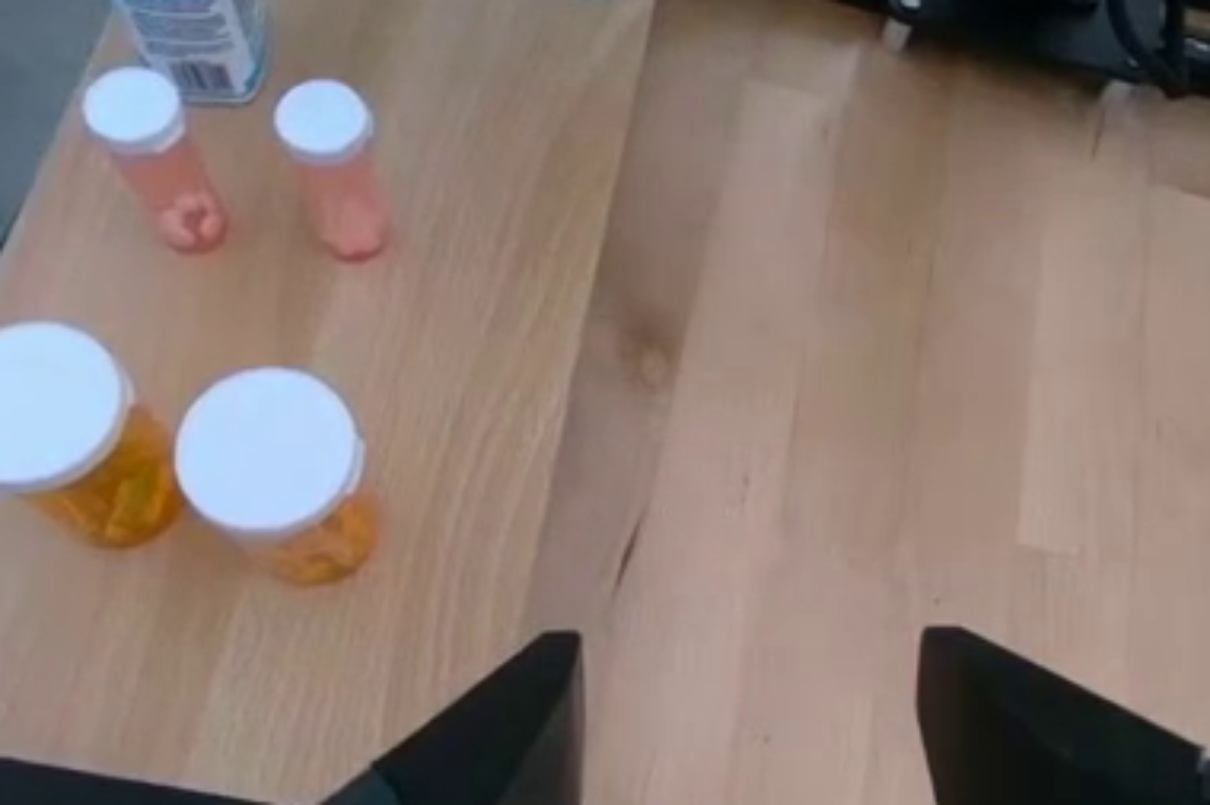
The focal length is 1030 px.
(1) Next: overall length of the orange-bodied bottle seen at (132, 97).
Solution: It's about 6 cm long.
